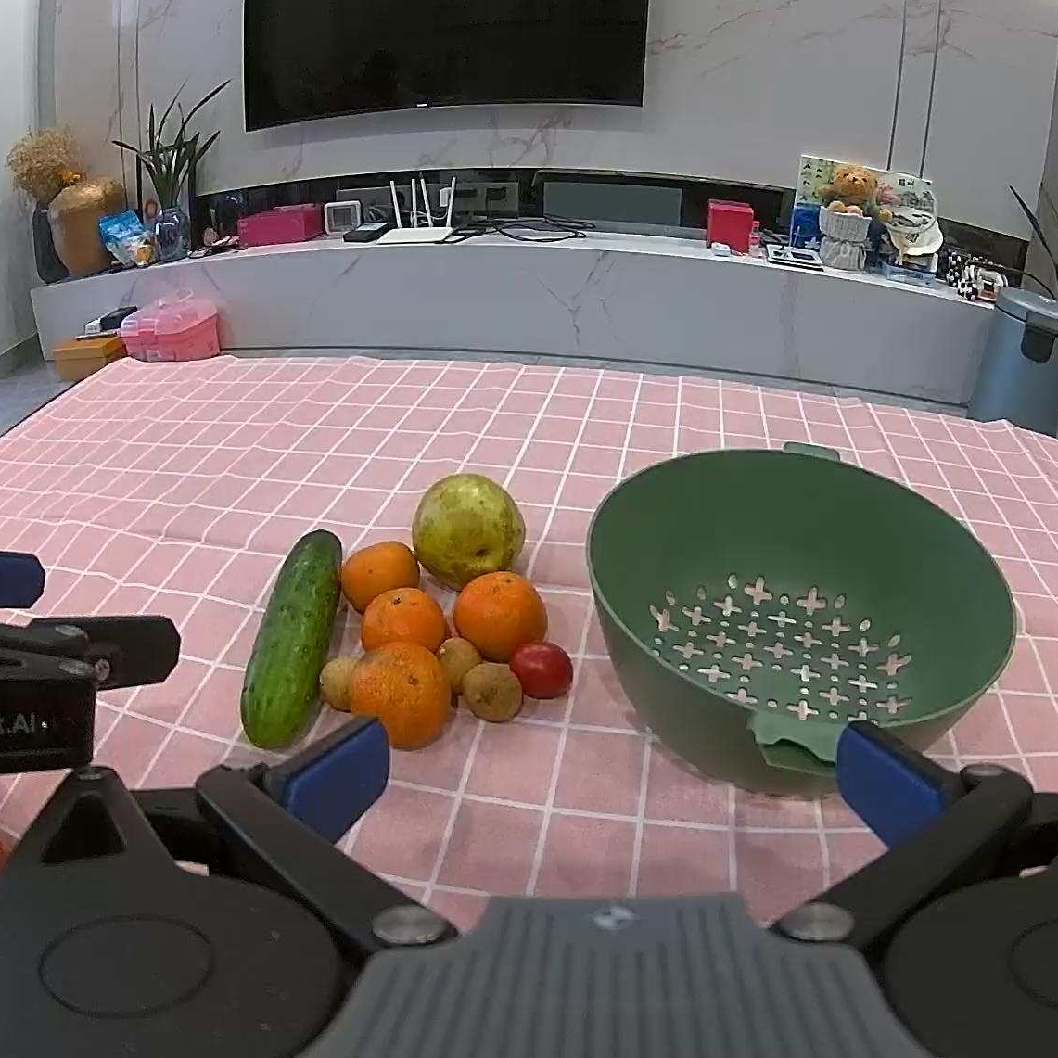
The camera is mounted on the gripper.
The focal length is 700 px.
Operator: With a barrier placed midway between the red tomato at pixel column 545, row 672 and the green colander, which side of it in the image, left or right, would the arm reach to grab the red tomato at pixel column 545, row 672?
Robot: left
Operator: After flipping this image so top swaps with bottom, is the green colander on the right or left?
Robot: right
